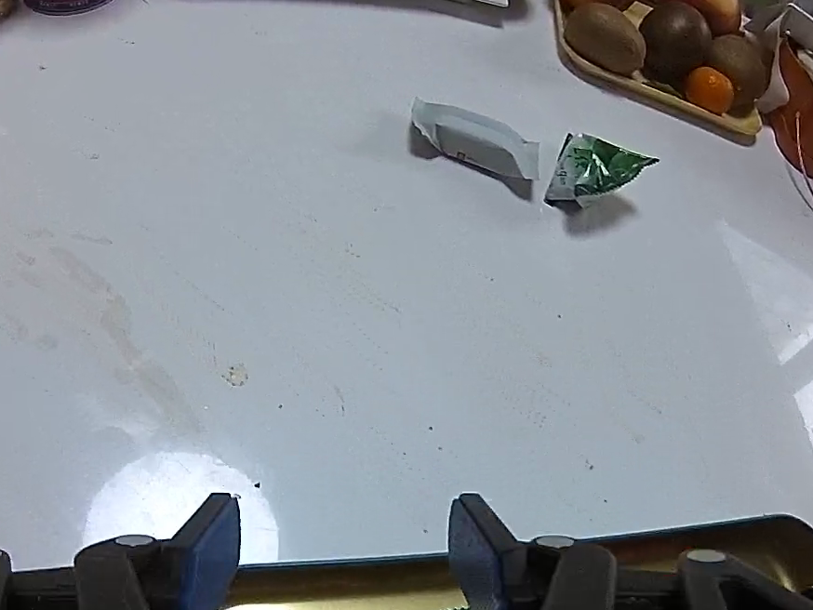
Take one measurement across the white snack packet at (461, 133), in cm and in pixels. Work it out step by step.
Actual size ≈ 8.3 cm
Edge pixels: (412, 110), (539, 170)
Size in the image = √((539 - 412)² + (170 - 110)²) = 140 px
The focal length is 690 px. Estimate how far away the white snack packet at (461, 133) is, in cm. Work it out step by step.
Depth = focal length × actual size / size in the image = 690 × 8.3 / 140 = 40.9 cm
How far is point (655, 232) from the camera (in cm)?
40.3
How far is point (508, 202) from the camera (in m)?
0.39
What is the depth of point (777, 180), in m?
0.47
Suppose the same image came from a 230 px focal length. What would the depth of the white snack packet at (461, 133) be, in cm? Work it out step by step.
Depth = focal length × actual size / size in the image = 230 × 8.3 / 140 = 13.6 cm
